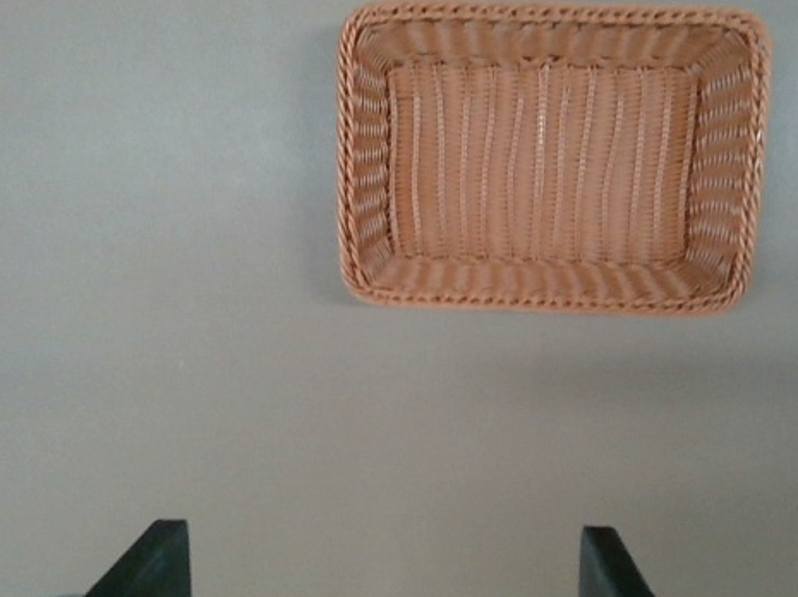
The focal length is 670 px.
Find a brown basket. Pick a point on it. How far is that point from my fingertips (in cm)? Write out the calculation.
Where the fingertips would meet: at (385, 562), depth ~ 16.4 cm
Brown basket: at (551, 16), depth ~ 52.2 cm
Forward = object depth - fingertip depth = 52.2 - 16.4 = 35.8 cm
Right of the fingertips ~ 10.8 cm
Down from the fingertips ~ -29.5 cm
Distance = sqrt(forward**2 + right**2 + down**2) = sqrt(35.8**2 + 10.8**2 + (-29.5)**2) = 47.6 cm
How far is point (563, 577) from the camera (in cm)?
67.1
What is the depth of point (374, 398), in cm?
64.4
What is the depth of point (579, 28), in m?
0.533
